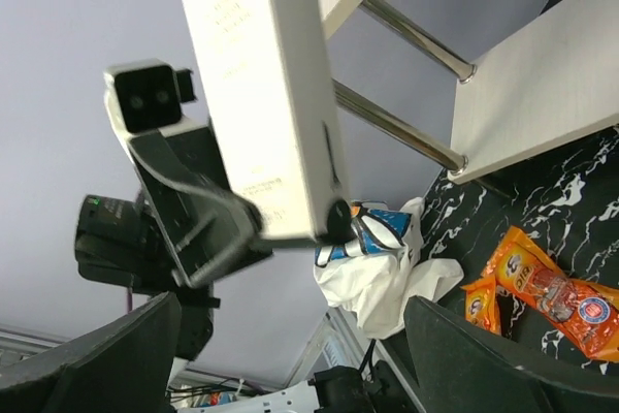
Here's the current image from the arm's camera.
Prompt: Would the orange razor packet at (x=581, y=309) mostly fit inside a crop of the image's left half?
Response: no

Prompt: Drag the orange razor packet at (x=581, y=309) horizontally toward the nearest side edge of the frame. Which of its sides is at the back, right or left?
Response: left

